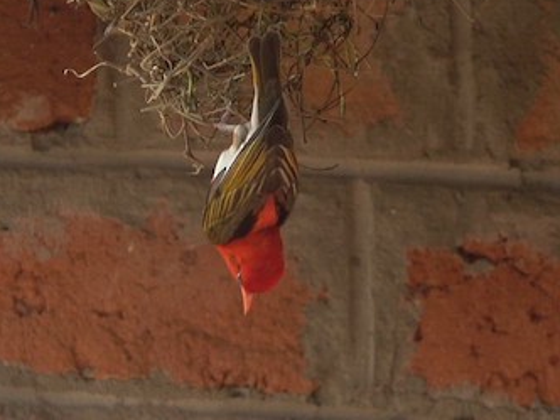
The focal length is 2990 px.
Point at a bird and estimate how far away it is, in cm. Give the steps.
Position in the image: (253, 183)
Edges: (243, 311), (270, 31)
Apparent size = √((270 - 243)² + (311 - 31)²) = 281 px
Actual size ≈ 12.6 cm
Distance = focal length · actual size / apparent size = 2990 · 12.6 / 281 = 134.1 cm
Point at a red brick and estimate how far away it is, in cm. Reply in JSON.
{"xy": [70, 304], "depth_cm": 159.8}
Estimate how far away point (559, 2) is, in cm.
165.7
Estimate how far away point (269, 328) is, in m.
1.605
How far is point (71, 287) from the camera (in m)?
1.600
